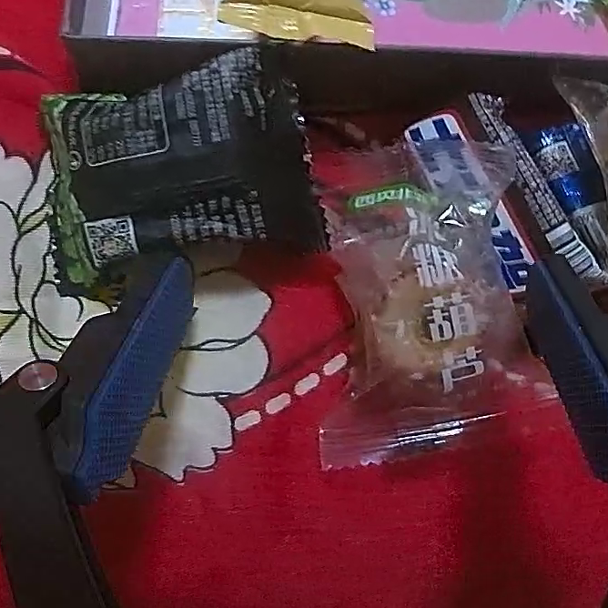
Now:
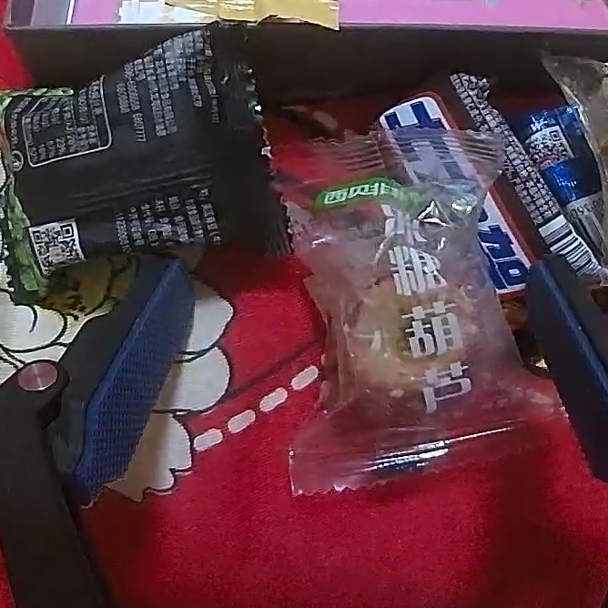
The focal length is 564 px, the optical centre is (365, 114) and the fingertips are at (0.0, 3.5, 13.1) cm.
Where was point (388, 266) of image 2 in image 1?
[412, 261]
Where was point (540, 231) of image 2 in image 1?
[546, 237]
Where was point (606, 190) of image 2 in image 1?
out of view
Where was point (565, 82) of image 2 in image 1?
[573, 101]
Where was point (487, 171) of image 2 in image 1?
[500, 179]
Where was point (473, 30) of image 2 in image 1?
[487, 53]
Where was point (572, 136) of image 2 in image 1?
[577, 151]
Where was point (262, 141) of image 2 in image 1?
[304, 149]
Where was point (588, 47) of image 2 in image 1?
[592, 71]
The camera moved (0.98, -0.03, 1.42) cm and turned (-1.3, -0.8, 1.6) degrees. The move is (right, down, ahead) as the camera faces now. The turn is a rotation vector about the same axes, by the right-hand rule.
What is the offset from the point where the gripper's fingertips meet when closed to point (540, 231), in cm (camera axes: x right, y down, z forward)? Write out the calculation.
Match in image 1: (546, 237)
Lens distortion: too large to triangulate
Depth ≈ 12.1 cm
Right of the camera ≈ 3.9 cm
Down from the camera ≈ 2.6 cm
Offset = (right, down, depth) − fingertips = (3.9, 2.6, 12.1) − (0.0, 3.5, 13.1) = (3.9, -0.9, -1.0) cm
Between the fingers? maybe
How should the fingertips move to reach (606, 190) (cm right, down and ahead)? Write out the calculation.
Match in image 1: out of view, so can't triangulate
Depth ≈ 12.3 cm
Right of the camera ≈ 5.7 cm
Down from the camera ≈ 1.8 cm
Offset = (right, down, depth) − fingertips = (5.7, 1.8, 12.3) − (0.0, 3.5, 13.1) = (5.7, -1.7, -0.8) cm
Between the fingers? no
